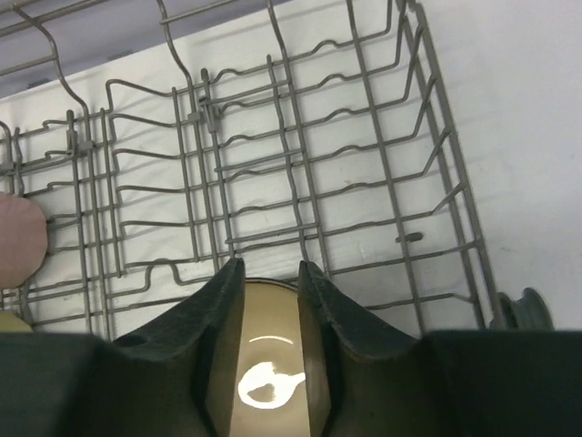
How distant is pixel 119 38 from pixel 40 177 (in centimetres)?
14.3

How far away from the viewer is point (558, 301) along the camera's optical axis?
26.8cm

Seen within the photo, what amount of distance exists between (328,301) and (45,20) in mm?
333

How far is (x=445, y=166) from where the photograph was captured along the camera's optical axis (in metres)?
0.285

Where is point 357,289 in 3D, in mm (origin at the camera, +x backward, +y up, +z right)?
(-290, -51, 49)

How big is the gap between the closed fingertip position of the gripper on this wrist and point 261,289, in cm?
9.0

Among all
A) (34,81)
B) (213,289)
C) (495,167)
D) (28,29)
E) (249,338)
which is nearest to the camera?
(213,289)

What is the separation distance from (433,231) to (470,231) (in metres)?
0.024

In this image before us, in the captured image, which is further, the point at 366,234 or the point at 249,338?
the point at 366,234

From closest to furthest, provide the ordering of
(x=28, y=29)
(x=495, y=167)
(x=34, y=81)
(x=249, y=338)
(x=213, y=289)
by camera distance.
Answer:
(x=213, y=289) → (x=249, y=338) → (x=495, y=167) → (x=28, y=29) → (x=34, y=81)

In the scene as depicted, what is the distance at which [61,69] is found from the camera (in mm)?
352

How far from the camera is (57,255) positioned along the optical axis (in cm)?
33.4

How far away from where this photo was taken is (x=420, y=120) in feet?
0.974

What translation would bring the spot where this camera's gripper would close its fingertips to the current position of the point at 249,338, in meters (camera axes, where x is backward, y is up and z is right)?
(-0.112, -0.061, -0.020)

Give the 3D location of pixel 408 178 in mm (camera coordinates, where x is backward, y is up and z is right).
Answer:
(-294, 29, 87)

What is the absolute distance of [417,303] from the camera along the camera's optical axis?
280 mm

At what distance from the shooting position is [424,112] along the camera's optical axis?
0.296 meters

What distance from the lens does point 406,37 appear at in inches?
12.19

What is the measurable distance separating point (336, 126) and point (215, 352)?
258 millimetres

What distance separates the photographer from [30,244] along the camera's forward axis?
31.4 cm

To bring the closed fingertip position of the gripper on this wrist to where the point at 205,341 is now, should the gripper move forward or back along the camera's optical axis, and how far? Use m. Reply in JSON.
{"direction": "back", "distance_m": 0.076}

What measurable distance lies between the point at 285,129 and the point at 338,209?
7.7 centimetres

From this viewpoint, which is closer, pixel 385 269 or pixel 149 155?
pixel 385 269

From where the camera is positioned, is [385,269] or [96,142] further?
[96,142]

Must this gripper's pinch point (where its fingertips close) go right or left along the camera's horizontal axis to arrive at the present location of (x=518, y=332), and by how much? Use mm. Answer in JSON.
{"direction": "right", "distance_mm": 28}

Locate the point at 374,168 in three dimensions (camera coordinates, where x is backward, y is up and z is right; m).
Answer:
(-0.300, 0.037, 0.063)

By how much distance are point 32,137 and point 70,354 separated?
1.326ft
